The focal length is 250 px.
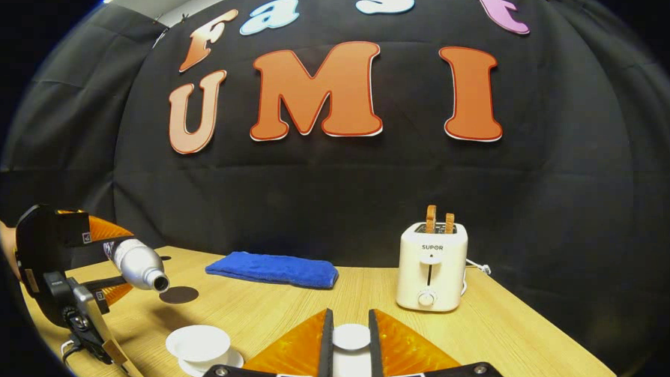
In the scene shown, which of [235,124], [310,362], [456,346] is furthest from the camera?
[235,124]

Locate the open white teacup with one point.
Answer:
(198, 345)

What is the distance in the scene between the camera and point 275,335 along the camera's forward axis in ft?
1.022

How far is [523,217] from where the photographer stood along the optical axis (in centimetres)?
52.3

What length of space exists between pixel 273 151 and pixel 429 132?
41.4 centimetres

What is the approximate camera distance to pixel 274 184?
2.145ft

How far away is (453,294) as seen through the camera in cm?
34.5

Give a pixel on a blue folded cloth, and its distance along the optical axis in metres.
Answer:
(271, 269), 0.588 metres

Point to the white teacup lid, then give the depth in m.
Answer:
(351, 366), 0.085 m

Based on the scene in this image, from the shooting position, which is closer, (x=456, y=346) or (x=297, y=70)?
(x=456, y=346)

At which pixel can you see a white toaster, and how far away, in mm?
(430, 267), 363 mm

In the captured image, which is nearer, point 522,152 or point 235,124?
point 522,152

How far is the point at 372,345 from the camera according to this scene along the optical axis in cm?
9.5

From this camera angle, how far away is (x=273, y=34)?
618 millimetres

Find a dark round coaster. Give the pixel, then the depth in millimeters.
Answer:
(180, 295), 426 millimeters

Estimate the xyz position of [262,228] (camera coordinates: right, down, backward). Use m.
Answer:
(-0.216, 0.133, -0.683)

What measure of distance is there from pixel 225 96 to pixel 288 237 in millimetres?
544

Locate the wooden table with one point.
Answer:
[525, 357]

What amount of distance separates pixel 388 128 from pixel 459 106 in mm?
202

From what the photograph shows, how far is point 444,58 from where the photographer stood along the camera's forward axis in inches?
20.00

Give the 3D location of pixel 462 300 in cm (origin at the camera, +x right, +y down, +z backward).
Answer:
(25.3, 24.9, -38.2)

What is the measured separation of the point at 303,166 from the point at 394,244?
1.112 feet

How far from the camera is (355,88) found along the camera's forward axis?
0.570 metres
